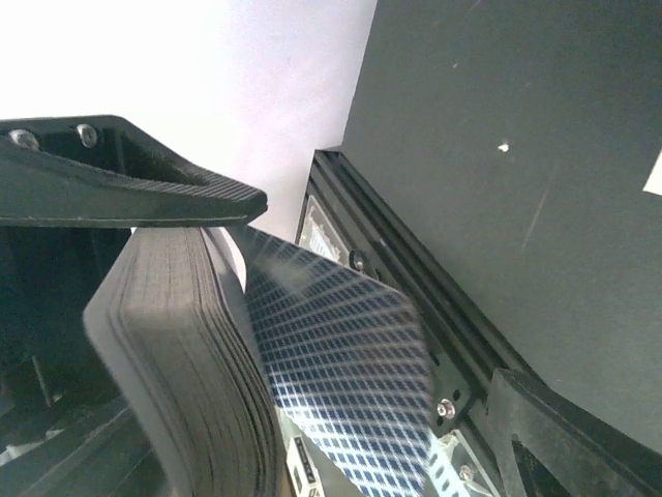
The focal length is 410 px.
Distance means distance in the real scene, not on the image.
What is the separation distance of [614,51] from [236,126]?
0.435m

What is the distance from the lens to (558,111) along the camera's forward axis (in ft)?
0.790

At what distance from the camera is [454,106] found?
32.4cm

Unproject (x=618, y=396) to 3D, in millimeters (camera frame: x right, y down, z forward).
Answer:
(156, 78, 214)

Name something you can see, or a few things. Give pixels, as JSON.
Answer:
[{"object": "frame rail", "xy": [414, 291]}]

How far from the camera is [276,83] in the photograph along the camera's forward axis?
0.525 meters

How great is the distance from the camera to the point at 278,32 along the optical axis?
0.488 metres

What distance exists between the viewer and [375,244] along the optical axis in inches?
17.24

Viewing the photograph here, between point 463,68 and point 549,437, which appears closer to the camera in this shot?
point 549,437

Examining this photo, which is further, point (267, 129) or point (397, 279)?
point (267, 129)

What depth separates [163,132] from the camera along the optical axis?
20.36 inches

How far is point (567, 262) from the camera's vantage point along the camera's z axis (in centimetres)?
23.8

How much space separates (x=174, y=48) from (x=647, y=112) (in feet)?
1.498

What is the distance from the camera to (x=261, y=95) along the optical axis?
529mm

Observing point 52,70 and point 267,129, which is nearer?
point 52,70

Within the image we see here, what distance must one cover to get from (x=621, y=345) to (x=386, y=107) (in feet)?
0.992

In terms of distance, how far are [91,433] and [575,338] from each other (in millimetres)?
252

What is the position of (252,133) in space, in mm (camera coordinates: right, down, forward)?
(-102, -160, 556)
